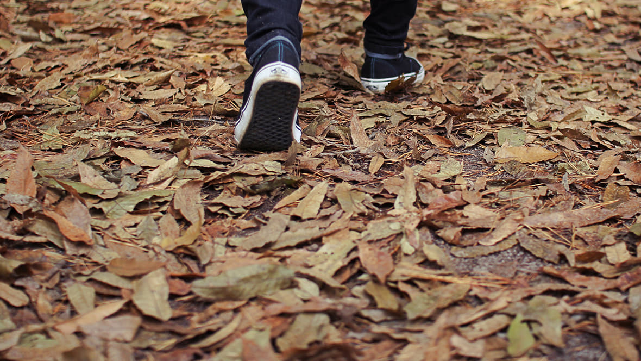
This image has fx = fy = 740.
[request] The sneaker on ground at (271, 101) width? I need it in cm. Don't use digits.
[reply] nine centimetres
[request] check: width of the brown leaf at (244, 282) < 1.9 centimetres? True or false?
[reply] false
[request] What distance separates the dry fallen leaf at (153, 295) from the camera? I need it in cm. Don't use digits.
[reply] ninety-six centimetres
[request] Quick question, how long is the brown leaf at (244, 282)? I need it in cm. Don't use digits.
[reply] thirteen centimetres
